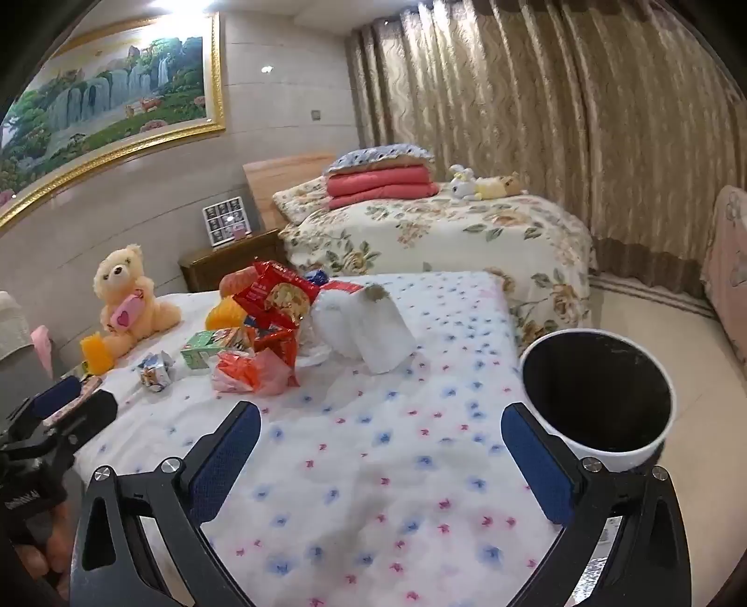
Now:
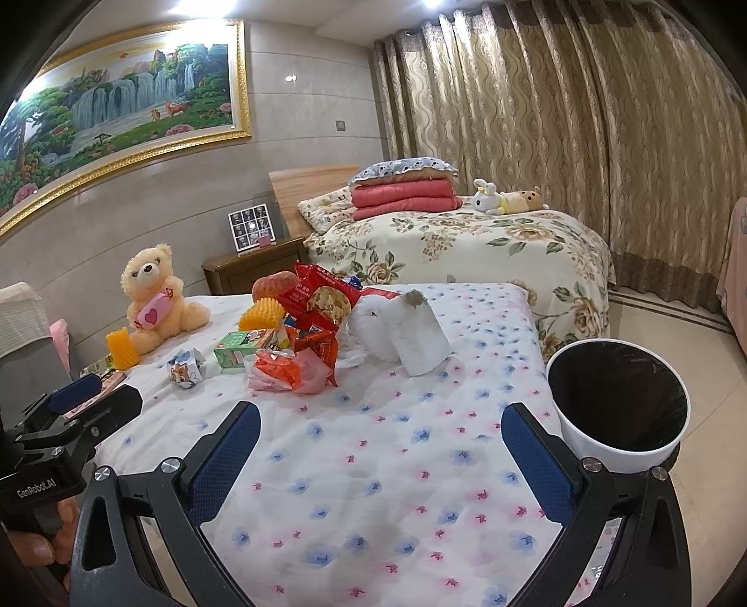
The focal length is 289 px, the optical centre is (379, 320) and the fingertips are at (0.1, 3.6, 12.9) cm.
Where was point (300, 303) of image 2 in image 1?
[258, 302]
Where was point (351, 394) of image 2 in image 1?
[314, 394]
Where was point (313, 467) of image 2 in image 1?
[274, 472]
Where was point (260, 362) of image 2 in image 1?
[222, 363]
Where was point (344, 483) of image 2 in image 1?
[303, 490]
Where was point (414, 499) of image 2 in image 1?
[374, 507]
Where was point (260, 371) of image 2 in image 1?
[223, 373]
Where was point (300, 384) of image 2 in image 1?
[261, 385]
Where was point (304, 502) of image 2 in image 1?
[265, 509]
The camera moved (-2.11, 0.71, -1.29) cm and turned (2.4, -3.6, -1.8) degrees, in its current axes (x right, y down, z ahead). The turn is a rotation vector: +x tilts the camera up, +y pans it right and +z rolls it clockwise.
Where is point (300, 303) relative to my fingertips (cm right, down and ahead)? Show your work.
Same point in image 1: (258, 302)
Lens distortion: too large to triangulate
Estimated depth ≈ 29.1 cm
Right of the camera ≈ -8.2 cm
Down from the camera ≈ -1.7 cm
Offset = (right, down, depth) − fingertips = (-8.2, -1.7, 29.1) − (0.1, 3.6, 12.9) = (-8.3, -5.3, 16.2) cm
Between the fingers? no
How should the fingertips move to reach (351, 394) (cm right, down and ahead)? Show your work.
Same point in image 1: (314, 394)
Lens distortion: too large to triangulate
Estimated depth ≈ 27.6 cm
Right of the camera ≈ -2.7 cm
Down from the camera ≈ 7.3 cm
Offset = (right, down, depth) − fingertips = (-2.7, 7.3, 27.6) − (0.1, 3.6, 12.9) = (-2.8, 3.7, 14.7) cm
Between the fingers? no
